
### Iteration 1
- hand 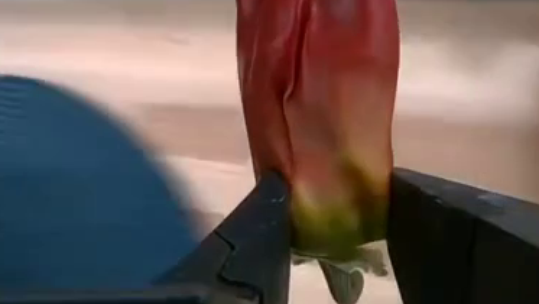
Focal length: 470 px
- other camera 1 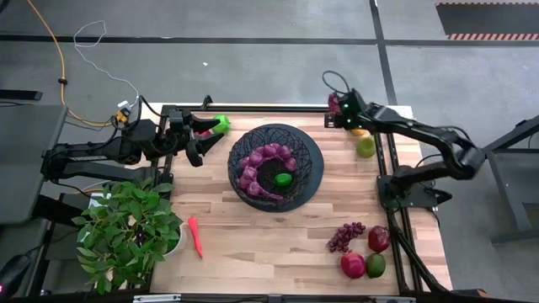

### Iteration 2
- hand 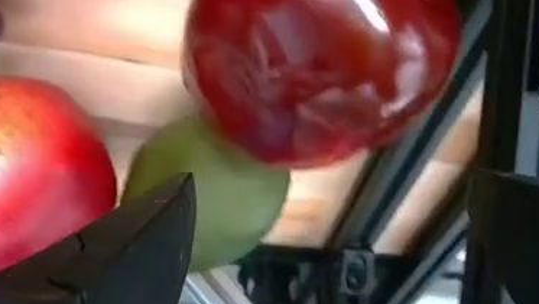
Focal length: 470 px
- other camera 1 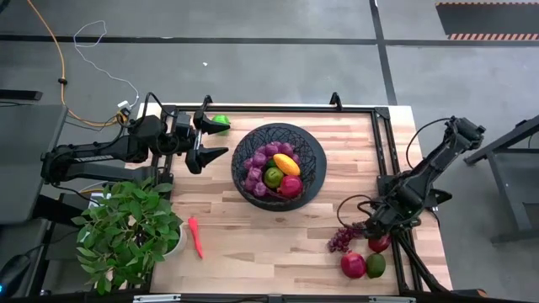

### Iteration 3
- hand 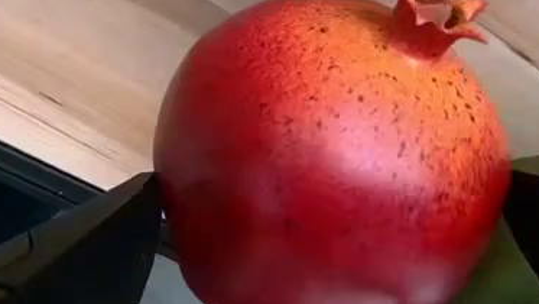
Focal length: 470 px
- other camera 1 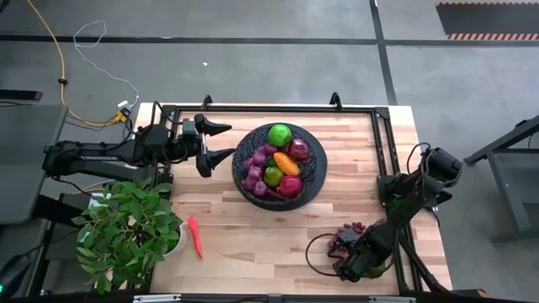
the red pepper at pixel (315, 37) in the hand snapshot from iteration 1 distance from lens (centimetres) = 9.5
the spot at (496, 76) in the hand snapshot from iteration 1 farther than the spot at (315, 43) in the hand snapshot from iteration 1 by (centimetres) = 12.0
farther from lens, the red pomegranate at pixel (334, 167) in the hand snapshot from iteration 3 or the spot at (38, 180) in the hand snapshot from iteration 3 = spot at (38, 180) in the hand snapshot from iteration 3
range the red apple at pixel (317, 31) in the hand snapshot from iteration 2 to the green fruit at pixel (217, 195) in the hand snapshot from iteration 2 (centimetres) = 8.2
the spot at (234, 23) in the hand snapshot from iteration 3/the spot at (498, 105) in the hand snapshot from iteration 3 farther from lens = spot at (498, 105) in the hand snapshot from iteration 3
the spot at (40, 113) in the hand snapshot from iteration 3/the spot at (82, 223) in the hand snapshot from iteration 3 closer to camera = spot at (82, 223) in the hand snapshot from iteration 3
